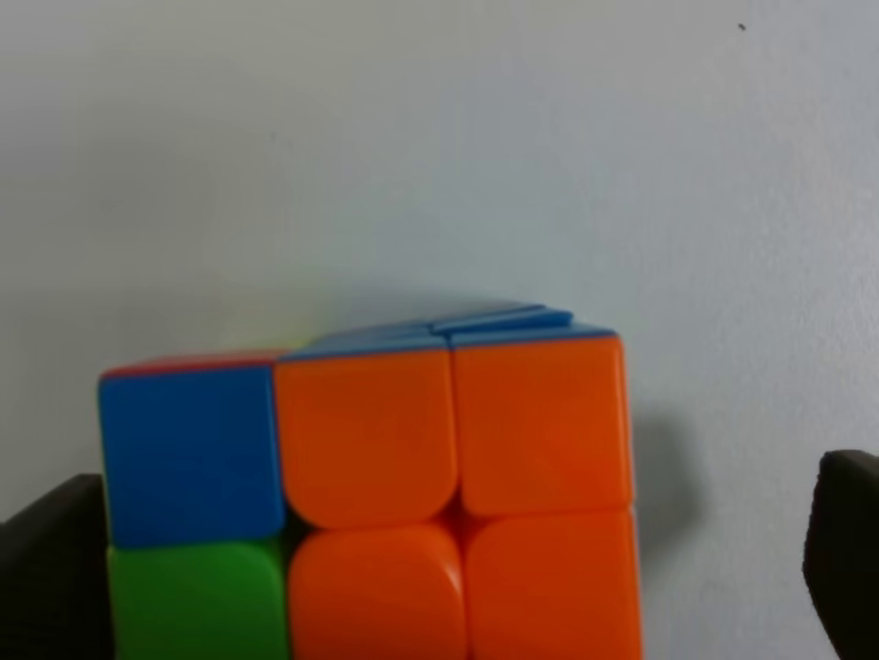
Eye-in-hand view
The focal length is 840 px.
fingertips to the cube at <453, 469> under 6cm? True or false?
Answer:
true
